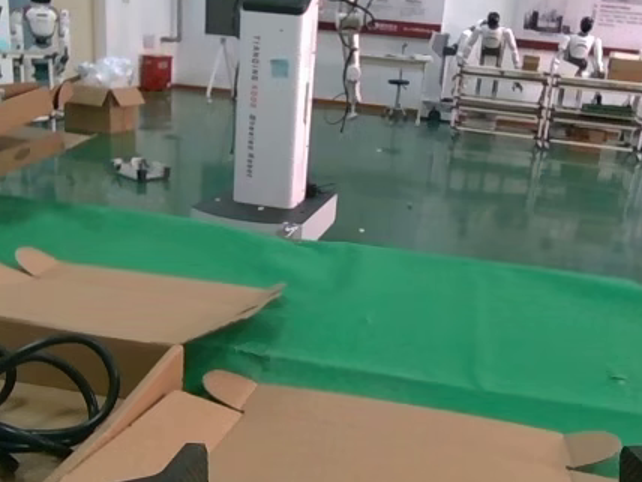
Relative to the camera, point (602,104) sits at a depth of 228.5 inches.
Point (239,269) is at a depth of 28.7 inches.
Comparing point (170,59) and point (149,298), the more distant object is point (170,59).
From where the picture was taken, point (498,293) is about 27.1 inches away.
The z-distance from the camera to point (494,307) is 25.8 inches.
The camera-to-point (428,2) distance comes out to 251.5 inches.
